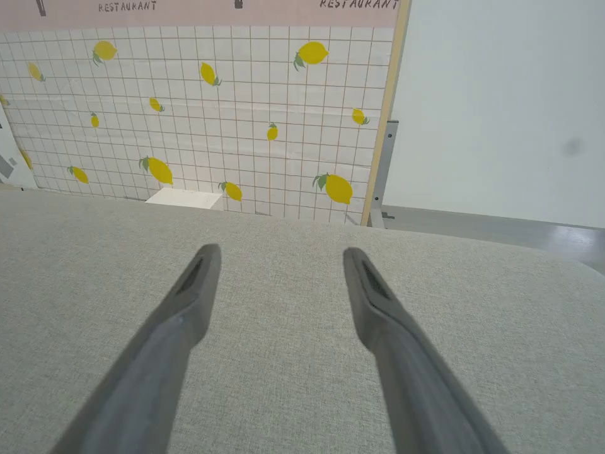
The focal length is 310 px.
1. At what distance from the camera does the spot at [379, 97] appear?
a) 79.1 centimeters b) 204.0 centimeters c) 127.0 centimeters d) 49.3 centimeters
a
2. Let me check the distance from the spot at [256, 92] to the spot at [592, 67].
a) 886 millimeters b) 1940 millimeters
a
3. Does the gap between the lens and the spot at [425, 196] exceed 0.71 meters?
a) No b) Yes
b
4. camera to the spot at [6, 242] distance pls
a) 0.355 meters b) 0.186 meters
a
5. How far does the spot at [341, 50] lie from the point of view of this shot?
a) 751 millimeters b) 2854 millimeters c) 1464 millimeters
a
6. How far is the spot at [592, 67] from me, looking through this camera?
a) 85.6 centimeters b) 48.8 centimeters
a
